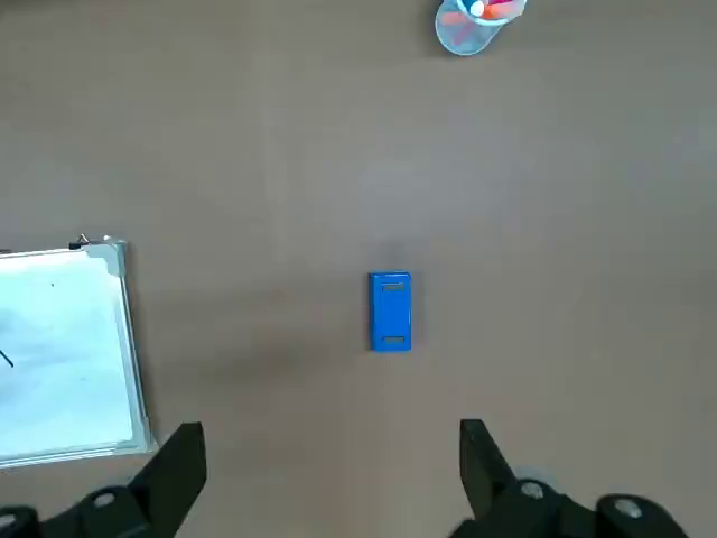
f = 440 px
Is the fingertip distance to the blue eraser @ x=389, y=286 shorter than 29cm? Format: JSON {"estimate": false}
